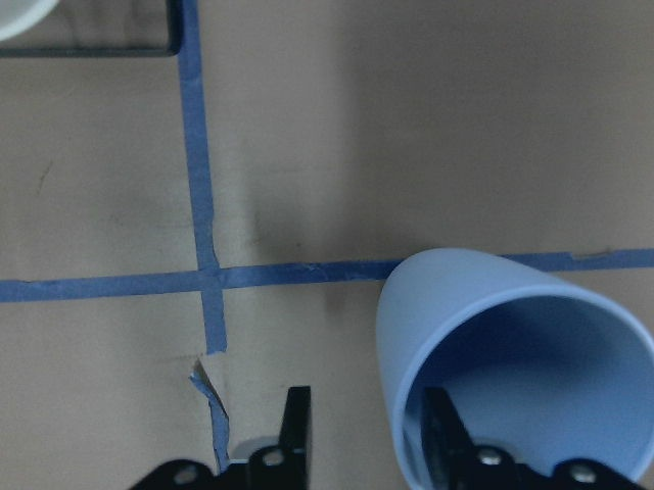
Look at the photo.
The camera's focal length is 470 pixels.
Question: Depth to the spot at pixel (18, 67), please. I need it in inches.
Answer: The camera is 8.0 in from the spot at pixel (18, 67).

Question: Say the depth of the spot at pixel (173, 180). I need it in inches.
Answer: Around 8.5 in.

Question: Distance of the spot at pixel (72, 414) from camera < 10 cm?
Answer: Nope.

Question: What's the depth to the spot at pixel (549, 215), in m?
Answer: The depth is 0.230 m.

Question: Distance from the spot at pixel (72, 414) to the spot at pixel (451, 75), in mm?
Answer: About 246 mm.

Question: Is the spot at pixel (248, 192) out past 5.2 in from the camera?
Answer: Yep.

